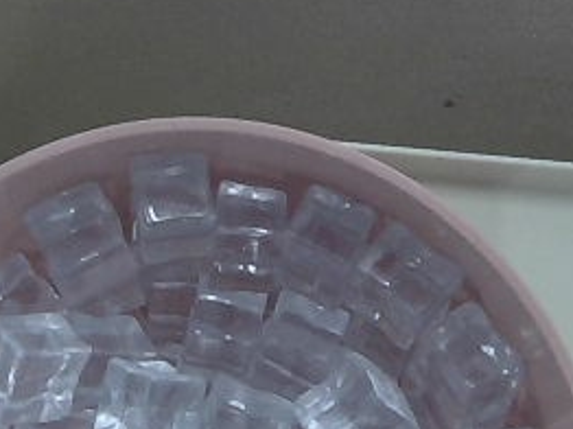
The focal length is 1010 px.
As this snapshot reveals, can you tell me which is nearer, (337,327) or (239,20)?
(337,327)

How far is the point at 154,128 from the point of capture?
0.255 m

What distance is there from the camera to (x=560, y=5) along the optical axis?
340 mm

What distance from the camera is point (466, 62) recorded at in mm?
341

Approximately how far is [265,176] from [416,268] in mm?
46

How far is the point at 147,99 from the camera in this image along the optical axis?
350mm

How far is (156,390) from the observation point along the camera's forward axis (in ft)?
0.919

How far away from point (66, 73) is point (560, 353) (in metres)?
0.200

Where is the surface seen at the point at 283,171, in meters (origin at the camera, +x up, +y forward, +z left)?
(0.011, 0.263, 0.001)

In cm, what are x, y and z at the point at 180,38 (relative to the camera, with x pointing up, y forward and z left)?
(6.1, 35.1, 3.7)

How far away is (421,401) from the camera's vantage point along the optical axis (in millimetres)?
273

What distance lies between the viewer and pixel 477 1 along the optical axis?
342 millimetres

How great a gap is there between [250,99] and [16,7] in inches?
3.51

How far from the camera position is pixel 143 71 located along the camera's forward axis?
35.1 centimetres

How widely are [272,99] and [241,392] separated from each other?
110 mm

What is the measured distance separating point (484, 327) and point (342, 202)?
0.161ft

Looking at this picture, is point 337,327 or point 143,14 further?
point 143,14

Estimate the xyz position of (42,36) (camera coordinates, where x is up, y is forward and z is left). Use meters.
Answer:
(0.062, 0.355, 0.085)

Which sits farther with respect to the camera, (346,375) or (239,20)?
(239,20)

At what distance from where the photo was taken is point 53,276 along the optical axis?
28.2 cm

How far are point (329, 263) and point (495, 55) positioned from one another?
11.1cm
